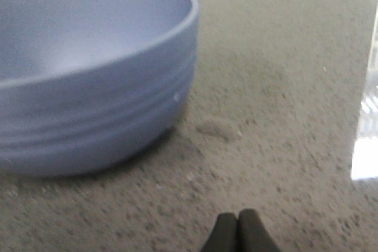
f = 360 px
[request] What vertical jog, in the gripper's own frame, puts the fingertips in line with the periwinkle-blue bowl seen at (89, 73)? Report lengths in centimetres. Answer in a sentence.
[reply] In the wrist view, the vertical jog that puts the tool tip in line with the periwinkle-blue bowl seen at (89, 73) is 4.6 centimeters up.
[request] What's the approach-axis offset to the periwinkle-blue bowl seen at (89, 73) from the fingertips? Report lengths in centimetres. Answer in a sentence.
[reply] Along where the gripper points, the separation between its tips and the periwinkle-blue bowl seen at (89, 73) is 3.8 centimeters.
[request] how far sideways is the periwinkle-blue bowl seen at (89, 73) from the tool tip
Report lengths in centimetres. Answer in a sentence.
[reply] The side-to-side move that centers the gripper on the periwinkle-blue bowl seen at (89, 73) is 5.6 centimeters left.
